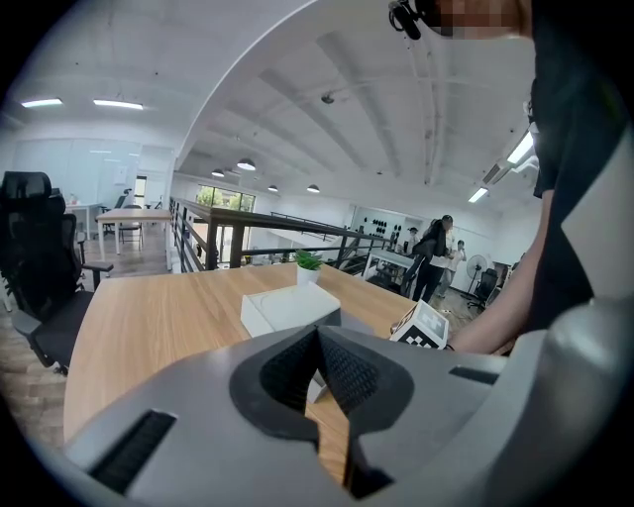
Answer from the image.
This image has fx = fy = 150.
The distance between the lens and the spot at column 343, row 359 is 0.07 m.
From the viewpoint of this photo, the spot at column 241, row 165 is 3.60 m away.
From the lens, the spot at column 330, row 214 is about 5.96 m away.
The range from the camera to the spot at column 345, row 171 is 5.68 m.
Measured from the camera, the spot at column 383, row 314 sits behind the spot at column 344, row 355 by 0.51 m.
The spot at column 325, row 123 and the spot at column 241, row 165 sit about 2.57 m from each other.
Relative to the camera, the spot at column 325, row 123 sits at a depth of 3.19 m.
